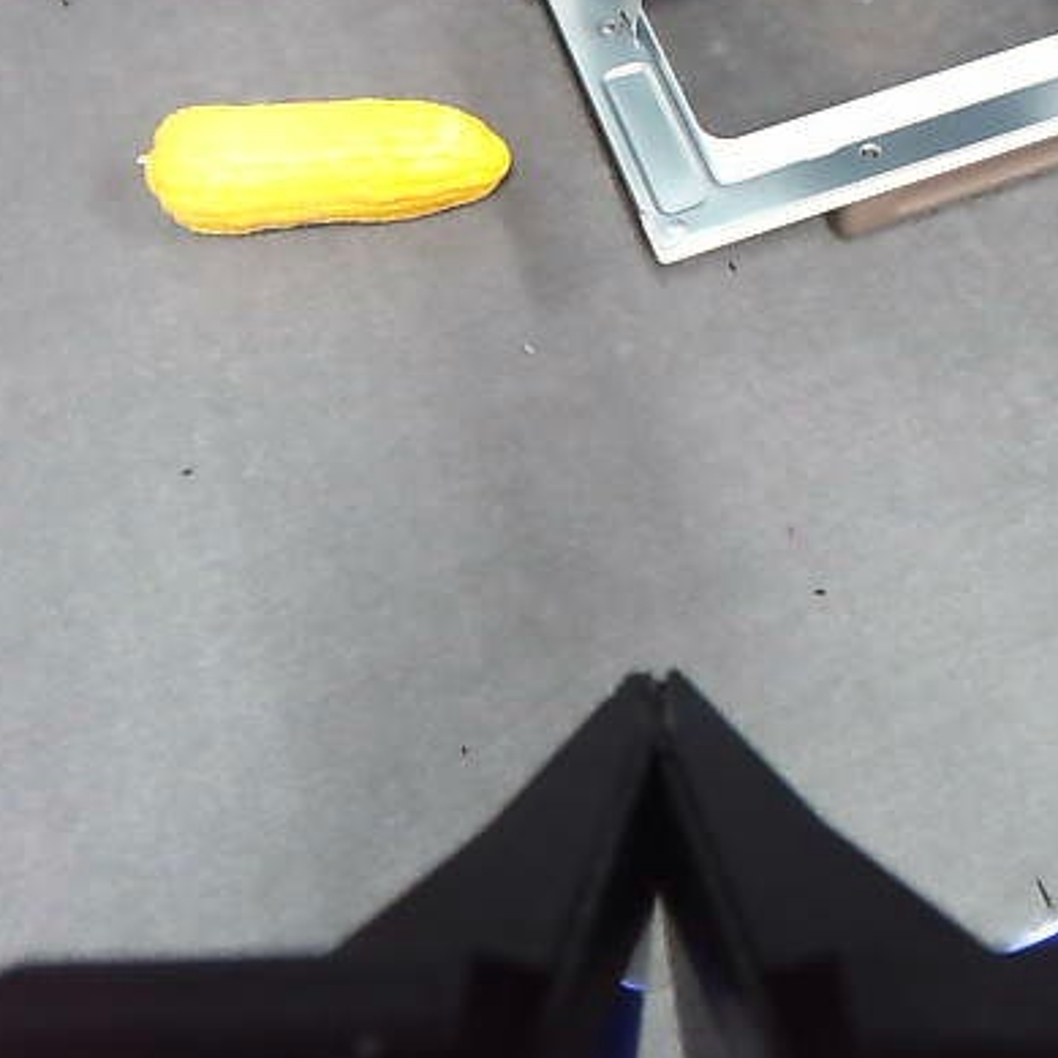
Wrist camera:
how wide the corn cob at (x=327, y=167) is? Use inches.
Approx. 1.8 inches.
Give me the direct distance from the dark grey table at (x=311, y=518) to the corn cob at (x=327, y=167). Use inches.
Approx. 5.2 inches.
Could you estimate how far the corn cob at (x=327, y=167) is from the camera? Use inches.
Approx. 18.2 inches.
Tell me how long the corn cob at (x=327, y=167) is, end to end. Use inches.
Approx. 5.5 inches.
Quick one: depth of the oven door at (x=689, y=167)? Use inches.
Approx. 17.3 inches.
